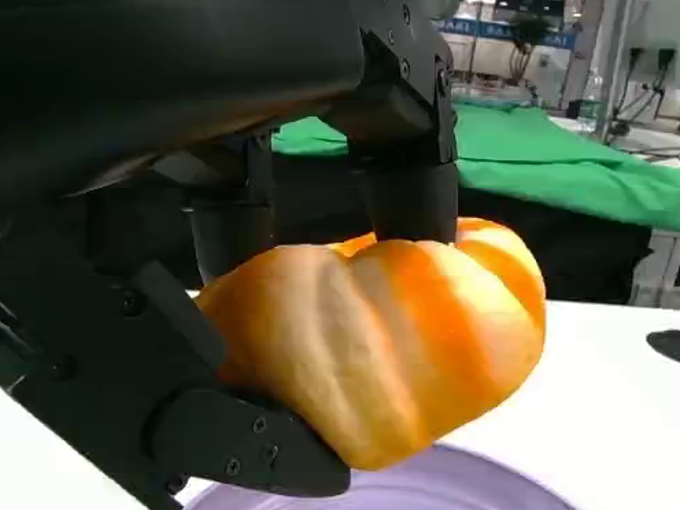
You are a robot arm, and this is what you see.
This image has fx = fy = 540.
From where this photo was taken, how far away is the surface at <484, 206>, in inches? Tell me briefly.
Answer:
The distance from the camera to the surface at <484, 206> is 26.1 inches.
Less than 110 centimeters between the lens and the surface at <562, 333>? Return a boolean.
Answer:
True
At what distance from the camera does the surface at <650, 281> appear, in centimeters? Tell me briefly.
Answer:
The camera sees the surface at <650, 281> at a depth of 68.4 centimeters.
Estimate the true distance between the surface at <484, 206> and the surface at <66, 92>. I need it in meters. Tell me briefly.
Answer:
Going straight from the surface at <484, 206> to the surface at <66, 92> covers 0.643 meters.
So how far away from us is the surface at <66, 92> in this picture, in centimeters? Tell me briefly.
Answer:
The surface at <66, 92> is at a depth of 5.8 centimeters.
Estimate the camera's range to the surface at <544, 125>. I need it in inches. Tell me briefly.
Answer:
The depth of the surface at <544, 125> is 41.8 inches.
